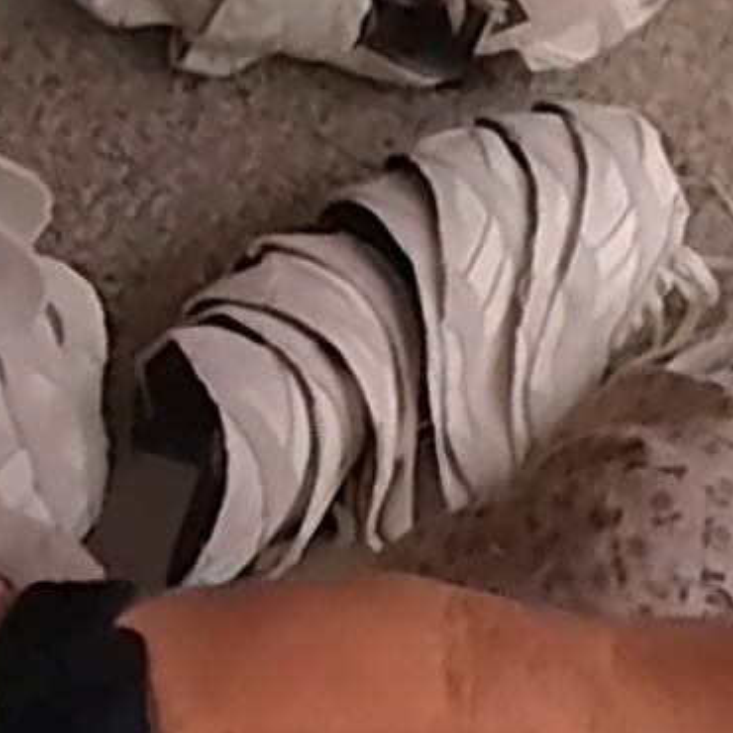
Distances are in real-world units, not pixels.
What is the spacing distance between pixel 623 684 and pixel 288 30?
0.74m

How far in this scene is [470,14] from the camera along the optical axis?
3.172 feet

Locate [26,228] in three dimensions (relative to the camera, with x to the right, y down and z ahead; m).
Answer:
(-0.162, -0.066, 0.751)

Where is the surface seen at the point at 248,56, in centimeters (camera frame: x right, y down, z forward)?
(-7.6, -20.0, 101.3)

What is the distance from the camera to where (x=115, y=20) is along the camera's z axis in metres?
1.03

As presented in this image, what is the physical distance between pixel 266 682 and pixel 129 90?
2.647ft

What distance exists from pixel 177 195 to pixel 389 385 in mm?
271

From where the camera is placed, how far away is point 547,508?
1.254 ft

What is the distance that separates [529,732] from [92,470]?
47.6 centimetres

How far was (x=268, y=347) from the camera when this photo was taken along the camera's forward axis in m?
0.78

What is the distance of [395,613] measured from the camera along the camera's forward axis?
29.3 cm

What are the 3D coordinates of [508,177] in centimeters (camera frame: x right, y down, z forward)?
(7.7, -10.3, 85.3)

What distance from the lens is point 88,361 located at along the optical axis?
2.570 ft

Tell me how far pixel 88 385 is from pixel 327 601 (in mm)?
510

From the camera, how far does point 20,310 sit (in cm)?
71.0

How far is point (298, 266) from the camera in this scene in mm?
814

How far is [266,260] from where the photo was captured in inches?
32.46
